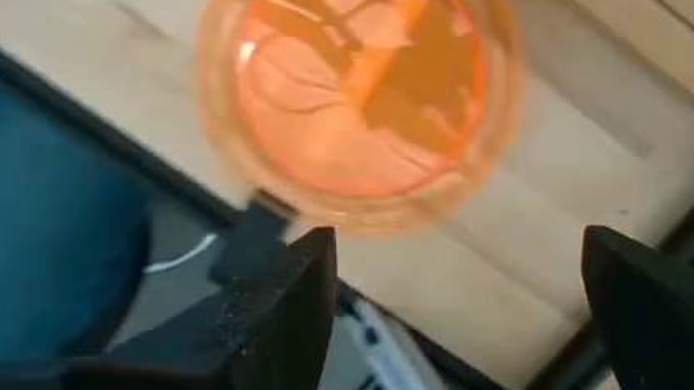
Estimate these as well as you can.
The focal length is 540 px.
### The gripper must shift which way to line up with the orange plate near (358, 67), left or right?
Left.

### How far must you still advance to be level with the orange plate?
0.151 meters.

